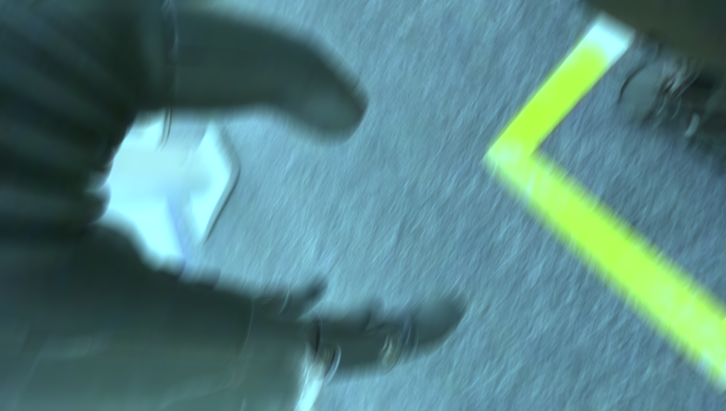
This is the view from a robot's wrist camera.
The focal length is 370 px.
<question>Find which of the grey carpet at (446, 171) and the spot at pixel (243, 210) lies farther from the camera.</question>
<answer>the spot at pixel (243, 210)</answer>
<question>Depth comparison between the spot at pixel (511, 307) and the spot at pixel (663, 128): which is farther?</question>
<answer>the spot at pixel (511, 307)</answer>
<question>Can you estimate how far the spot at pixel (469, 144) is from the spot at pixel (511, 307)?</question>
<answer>11.2 in</answer>
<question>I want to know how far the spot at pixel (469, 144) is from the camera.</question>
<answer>25.7 in</answer>
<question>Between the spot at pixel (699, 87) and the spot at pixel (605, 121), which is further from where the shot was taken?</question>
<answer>the spot at pixel (605, 121)</answer>
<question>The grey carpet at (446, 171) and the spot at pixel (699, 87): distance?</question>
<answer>14.5 in</answer>
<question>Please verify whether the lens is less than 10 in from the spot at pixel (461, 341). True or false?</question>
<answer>false</answer>
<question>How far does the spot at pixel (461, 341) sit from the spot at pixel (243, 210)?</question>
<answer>30.7 in</answer>
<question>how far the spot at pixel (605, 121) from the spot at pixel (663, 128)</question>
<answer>2.8 in</answer>
